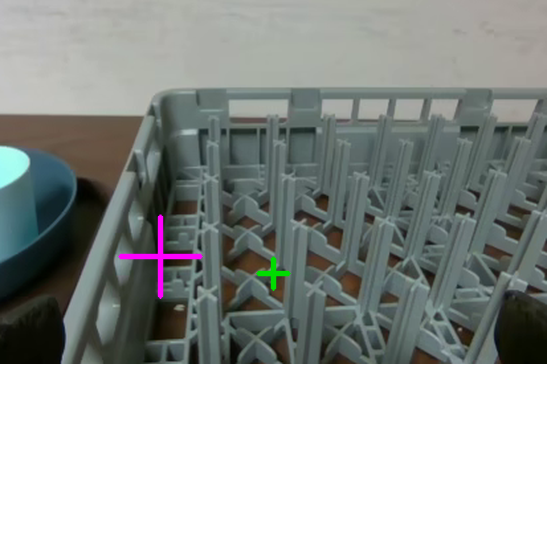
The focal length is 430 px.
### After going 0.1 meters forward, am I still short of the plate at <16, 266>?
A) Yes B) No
A

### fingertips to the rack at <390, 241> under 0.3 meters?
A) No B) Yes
B

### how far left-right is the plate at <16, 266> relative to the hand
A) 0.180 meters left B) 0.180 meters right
A

